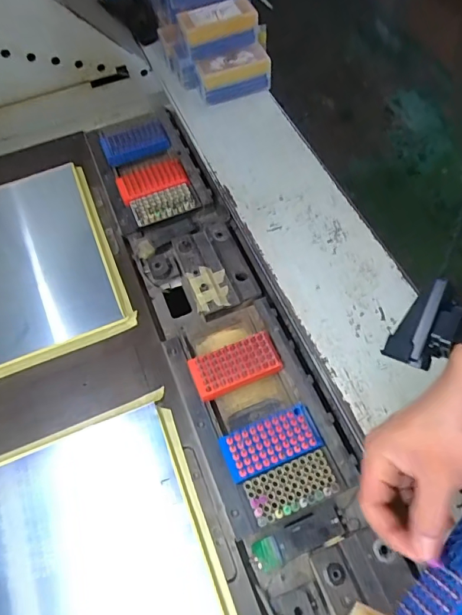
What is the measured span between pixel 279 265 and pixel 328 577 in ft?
1.22

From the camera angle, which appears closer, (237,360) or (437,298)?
(437,298)

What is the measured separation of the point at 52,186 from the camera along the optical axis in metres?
0.85

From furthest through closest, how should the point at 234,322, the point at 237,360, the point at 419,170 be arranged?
1. the point at 419,170
2. the point at 234,322
3. the point at 237,360

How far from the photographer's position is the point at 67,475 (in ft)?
1.77

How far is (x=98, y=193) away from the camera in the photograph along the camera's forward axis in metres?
0.78

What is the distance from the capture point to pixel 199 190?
2.513ft

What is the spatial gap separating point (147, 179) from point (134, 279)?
0.584 feet

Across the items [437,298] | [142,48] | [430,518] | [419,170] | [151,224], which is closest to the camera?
[430,518]

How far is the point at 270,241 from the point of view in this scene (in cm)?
64.0

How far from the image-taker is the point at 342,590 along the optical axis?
0.48m

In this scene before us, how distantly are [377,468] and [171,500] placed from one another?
11.02 inches

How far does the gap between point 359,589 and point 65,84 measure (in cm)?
92.8

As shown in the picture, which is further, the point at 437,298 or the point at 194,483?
the point at 194,483

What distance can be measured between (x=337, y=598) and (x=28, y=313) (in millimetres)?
944

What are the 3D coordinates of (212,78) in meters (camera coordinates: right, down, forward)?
(-0.030, -0.387, 0.763)

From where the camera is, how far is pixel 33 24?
74.9 cm

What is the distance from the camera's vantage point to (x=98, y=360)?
625 mm

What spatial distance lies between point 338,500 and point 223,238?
40.4cm

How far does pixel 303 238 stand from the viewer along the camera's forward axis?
63.9 cm

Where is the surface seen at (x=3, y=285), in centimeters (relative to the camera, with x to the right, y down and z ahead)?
(-53.3, -5.2, 106.2)

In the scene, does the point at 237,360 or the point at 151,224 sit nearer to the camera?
the point at 237,360

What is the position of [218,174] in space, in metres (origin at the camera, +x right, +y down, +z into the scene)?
(-0.020, -0.210, 0.712)
